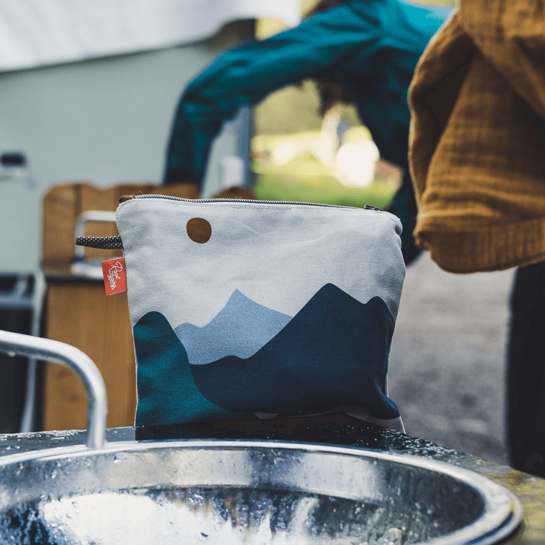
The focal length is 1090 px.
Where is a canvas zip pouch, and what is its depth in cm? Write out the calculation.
Position in the image: (260, 307)
Endpoints: (77, 242), (392, 324)
Apparent span = √((392 − 77)² + (324 − 242)²) = 325 px
Real span ≈ 25.7 cm
Depth = focal length × real span ÷ apparent span = 1090 × 25.7 ÷ 325 = 86.2 cm
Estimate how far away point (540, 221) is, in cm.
72.2
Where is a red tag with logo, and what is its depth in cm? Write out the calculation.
Position in the image: (114, 276)
Endpoints: (113, 258), (116, 294)
Apparent span = √((116 − 113)² + (294 − 258)²) = 36 px
Real span ≈ 2.8 cm
Depth = focal length × real span ÷ apparent span = 1090 × 2.8 ÷ 36 = 84.8 cm
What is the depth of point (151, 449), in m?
0.753
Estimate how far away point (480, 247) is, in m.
0.736
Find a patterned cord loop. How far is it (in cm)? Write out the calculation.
Position in the image: (99, 242)
Endpoints: (75, 240), (122, 242)
Apparent span = √((122 − 75)² + (242 − 240)²) = 47 px
Real span ≈ 3.8 cm
Depth = focal length × real span ÷ apparent span = 1090 × 3.8 ÷ 47 = 88.1 cm
